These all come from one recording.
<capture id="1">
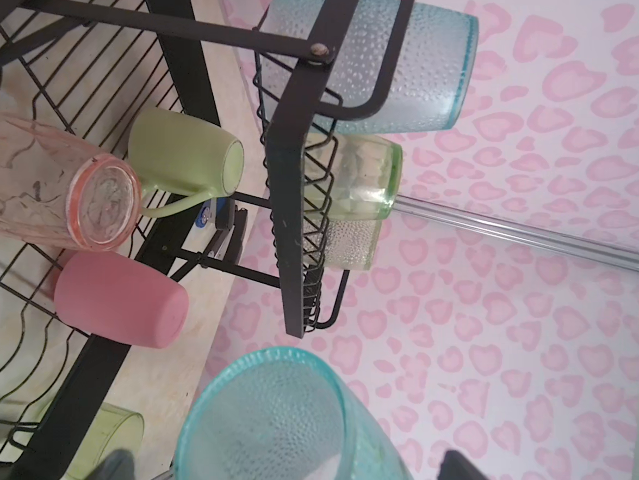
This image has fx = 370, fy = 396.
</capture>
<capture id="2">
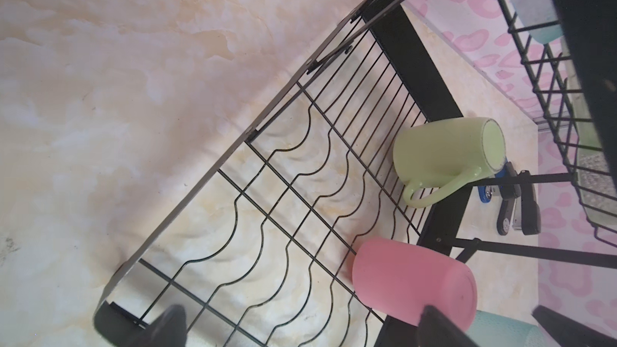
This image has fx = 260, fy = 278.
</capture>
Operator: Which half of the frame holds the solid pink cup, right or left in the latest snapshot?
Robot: Right.
